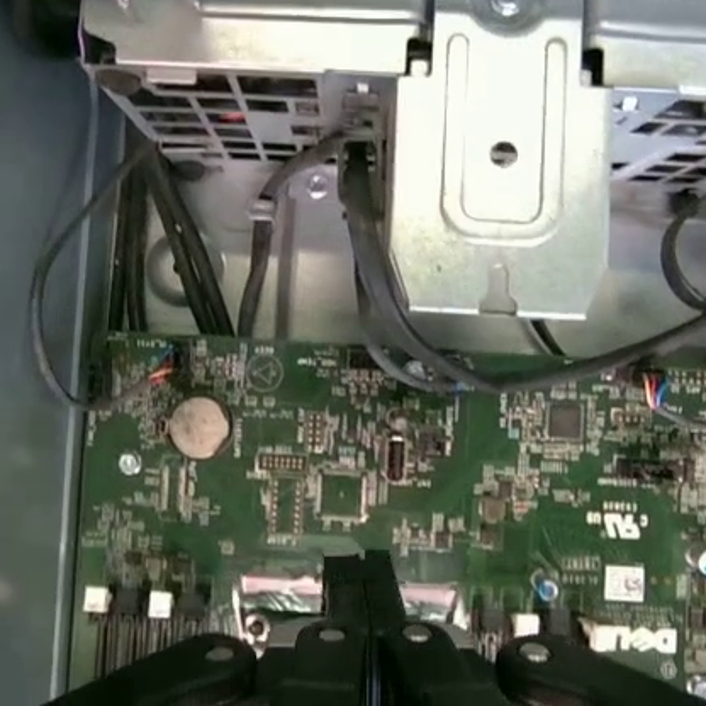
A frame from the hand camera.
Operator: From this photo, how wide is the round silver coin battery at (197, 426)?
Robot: A grasp on the round silver coin battery at (197, 426) requires a jaw opening of about 2.1 cm.
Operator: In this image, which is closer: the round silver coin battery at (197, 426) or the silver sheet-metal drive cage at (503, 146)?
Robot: Looking at the round silver coin battery at (197, 426) and the silver sheet-metal drive cage at (503, 146), what sits nearer the lens is the silver sheet-metal drive cage.
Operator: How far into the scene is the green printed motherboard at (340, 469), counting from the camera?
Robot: From the lens, the green printed motherboard at (340, 469) is about 22.7 cm away.
